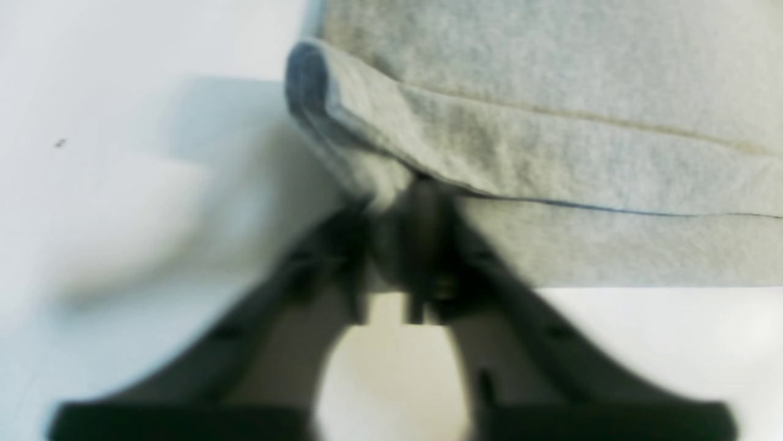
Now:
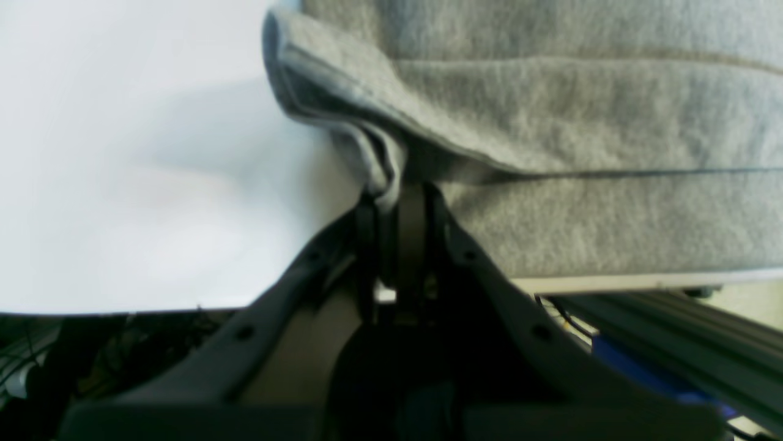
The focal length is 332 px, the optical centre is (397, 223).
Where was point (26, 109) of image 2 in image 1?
out of view
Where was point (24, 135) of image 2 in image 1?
out of view
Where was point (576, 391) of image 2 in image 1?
on the gripper
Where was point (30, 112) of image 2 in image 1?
out of view
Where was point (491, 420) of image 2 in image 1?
on the gripper
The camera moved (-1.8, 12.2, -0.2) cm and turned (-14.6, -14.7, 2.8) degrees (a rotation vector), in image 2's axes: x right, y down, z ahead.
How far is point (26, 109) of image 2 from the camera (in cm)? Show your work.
Match in image 1: out of view, so can't triangulate
Depth by eye: about 12.4 cm
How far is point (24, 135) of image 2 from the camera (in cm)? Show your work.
Match in image 1: out of view, so can't triangulate
Depth by eye: about 12.5 cm
